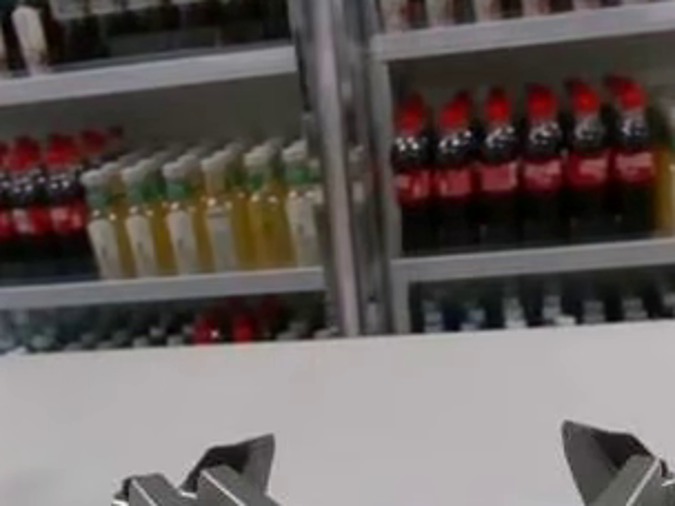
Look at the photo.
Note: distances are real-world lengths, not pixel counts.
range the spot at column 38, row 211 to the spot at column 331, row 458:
1016 millimeters.
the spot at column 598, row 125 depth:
1120 millimeters.
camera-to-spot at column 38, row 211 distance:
1351 millimeters.
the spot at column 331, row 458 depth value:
504 millimeters.
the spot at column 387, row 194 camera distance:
1225 millimeters.
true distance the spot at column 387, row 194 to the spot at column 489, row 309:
305 millimeters.
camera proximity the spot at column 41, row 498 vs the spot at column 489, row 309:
The spot at column 41, row 498.
